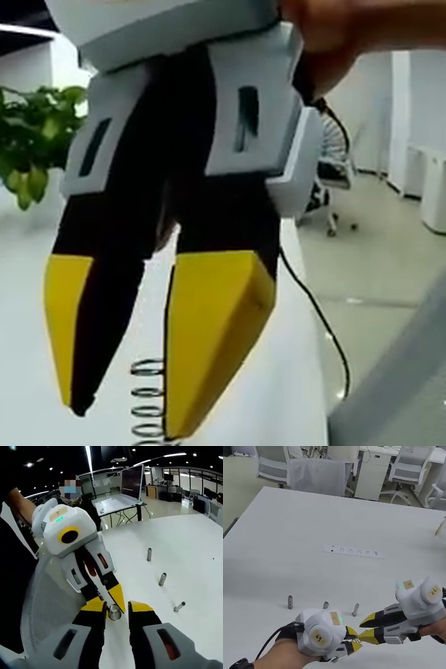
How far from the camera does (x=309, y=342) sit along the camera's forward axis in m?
0.37

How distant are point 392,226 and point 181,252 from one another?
357.2 cm

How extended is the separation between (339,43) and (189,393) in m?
0.17

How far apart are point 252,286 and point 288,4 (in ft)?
0.43

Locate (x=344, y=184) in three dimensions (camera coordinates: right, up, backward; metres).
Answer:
(0.943, 0.323, -2.680)

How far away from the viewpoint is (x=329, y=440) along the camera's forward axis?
0.854 ft

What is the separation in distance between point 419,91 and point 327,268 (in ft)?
10.38

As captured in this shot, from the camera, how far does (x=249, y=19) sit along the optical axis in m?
0.11

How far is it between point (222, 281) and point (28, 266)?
55.5 cm

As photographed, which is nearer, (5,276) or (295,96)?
(295,96)

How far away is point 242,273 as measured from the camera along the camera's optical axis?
81mm

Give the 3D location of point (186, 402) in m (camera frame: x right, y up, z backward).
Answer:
(-0.008, -0.041, -0.074)

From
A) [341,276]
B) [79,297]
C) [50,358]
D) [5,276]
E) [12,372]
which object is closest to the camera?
[79,297]

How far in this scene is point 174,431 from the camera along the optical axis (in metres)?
0.07

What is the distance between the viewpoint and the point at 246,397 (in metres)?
0.29

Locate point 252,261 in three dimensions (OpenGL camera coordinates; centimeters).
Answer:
(0.7, -0.9, -8.2)

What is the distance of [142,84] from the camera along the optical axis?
124 millimetres

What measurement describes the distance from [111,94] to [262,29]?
0.06 metres

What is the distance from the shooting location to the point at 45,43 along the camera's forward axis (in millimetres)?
5139

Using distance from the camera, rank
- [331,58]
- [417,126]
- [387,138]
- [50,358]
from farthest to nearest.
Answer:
[387,138], [417,126], [50,358], [331,58]

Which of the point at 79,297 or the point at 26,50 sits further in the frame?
the point at 26,50

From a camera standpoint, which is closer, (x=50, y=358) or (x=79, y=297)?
(x=79, y=297)

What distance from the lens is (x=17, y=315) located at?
1.295 feet
